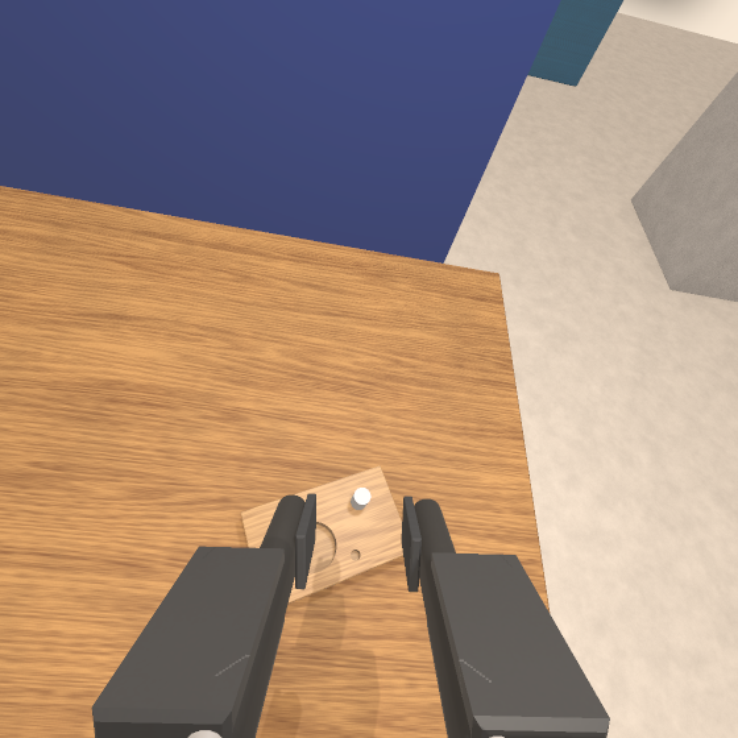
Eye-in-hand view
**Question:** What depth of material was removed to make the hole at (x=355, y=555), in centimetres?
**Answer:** 0.5 cm

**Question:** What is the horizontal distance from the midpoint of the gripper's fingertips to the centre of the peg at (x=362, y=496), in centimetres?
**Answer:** 4.6 cm

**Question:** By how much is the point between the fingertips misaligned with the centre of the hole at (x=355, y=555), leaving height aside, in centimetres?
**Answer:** 2.2 cm

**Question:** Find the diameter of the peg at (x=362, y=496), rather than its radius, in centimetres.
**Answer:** 1.1 cm

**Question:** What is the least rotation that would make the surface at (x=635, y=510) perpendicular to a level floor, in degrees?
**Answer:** 90°

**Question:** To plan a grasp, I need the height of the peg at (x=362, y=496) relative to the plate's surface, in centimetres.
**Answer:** 1.7 cm

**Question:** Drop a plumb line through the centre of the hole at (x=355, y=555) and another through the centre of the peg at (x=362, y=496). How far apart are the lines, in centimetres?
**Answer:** 3.3 cm

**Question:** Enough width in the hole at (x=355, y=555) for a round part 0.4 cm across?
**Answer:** yep

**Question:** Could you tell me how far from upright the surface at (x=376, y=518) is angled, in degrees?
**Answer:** 90°

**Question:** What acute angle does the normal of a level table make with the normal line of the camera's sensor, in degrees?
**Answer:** 32°

